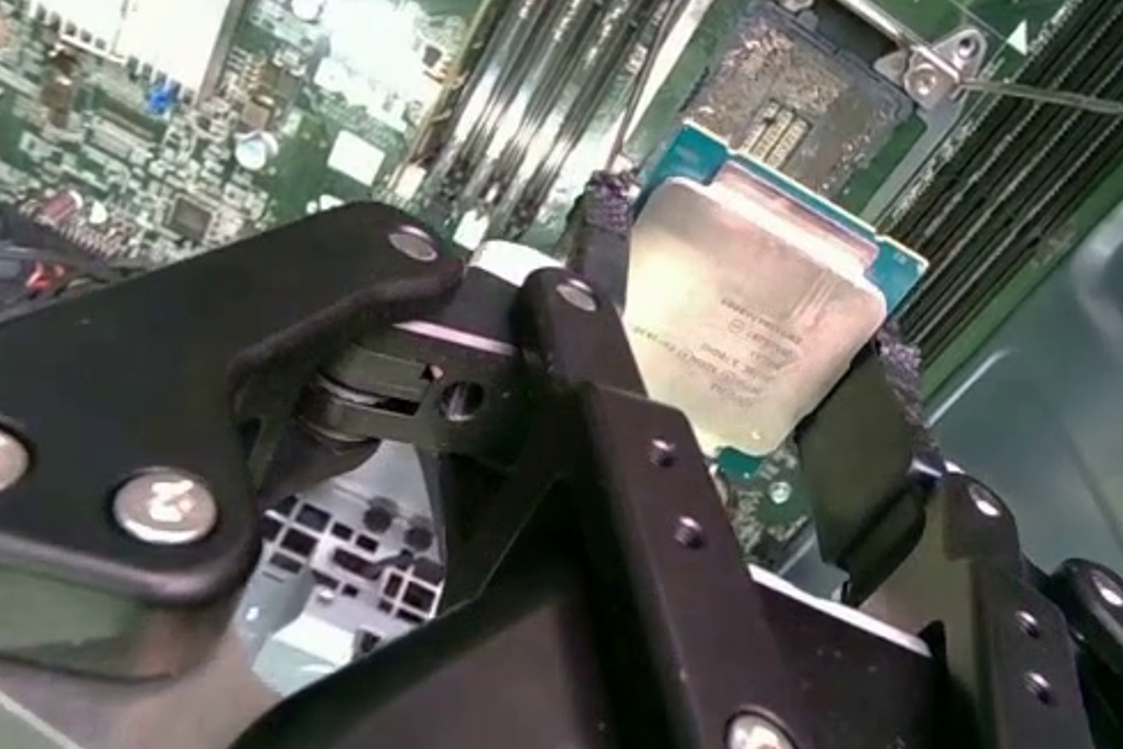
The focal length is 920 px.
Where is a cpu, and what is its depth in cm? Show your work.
Pixel: (752, 299)
Edges: (634, 218), (841, 374)
Span in pixels = √((841 − 634)² + (374 − 218)²) = 259 px
True span ≈ 4.3 cm
Distance from the camera = focal length × true span ÷ span in pixels = 920 × 4.3 ÷ 259 = 15.3 cm
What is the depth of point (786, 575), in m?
0.319
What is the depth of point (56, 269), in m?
0.276
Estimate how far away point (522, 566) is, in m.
0.092
